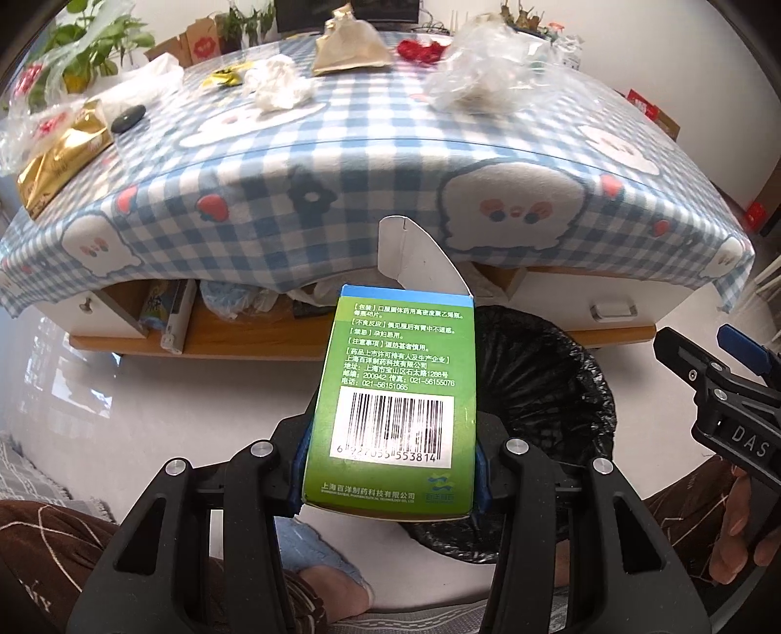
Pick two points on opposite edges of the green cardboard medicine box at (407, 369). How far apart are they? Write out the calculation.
Real size ≈ 4.5 cm
Endpoints: (326, 358), (475, 379)
Size in the image = √((475 − 326)² + (379 − 358)²) = 150 px
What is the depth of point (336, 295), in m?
0.391
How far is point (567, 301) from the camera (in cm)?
34.5
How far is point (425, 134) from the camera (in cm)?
15.5
